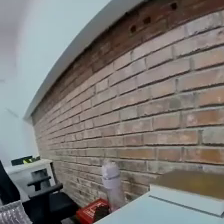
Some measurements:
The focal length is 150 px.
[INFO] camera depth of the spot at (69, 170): 50.5 inches
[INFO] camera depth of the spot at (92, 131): 36.2 inches
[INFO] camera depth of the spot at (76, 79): 42.0 inches
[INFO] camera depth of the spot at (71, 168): 48.6 inches
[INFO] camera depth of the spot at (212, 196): 9.3 inches
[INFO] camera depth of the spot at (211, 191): 10.1 inches
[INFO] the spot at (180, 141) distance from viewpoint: 18.6 inches
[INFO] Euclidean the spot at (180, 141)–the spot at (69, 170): 43.6 inches
